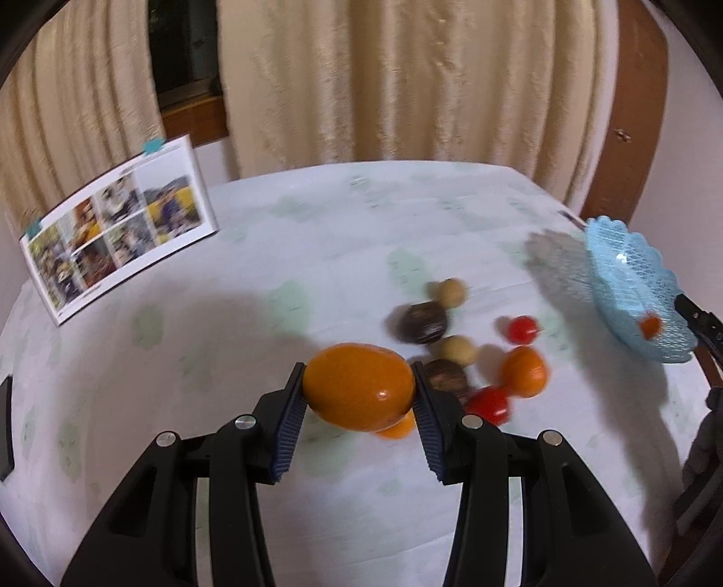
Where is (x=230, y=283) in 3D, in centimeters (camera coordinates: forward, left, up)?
(26.3, 13.1, 1.5)

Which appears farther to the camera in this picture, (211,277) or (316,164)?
(316,164)

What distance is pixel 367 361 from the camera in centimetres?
9.9

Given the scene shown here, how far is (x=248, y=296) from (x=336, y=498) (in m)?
0.19

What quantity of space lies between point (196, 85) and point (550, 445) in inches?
35.85

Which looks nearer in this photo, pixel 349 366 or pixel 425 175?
pixel 349 366

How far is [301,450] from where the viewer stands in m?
0.16

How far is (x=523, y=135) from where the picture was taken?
2.150ft

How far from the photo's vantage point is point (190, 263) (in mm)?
287

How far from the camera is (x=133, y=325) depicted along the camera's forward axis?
22.2 cm

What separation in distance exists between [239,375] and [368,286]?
13.8cm

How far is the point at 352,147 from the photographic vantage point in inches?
25.98

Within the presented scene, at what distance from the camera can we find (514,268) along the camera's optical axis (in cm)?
27.6

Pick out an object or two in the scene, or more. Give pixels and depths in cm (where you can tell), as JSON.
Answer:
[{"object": "standing photo card", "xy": [121, 230]}, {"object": "large orange fruit", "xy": [359, 391], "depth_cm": 9.3}]

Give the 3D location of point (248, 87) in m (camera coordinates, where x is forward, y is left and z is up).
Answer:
(0.438, 0.239, 0.454)

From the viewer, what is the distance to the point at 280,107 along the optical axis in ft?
1.64

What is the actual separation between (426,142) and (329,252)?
0.53 meters

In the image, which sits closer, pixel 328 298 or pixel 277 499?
pixel 277 499
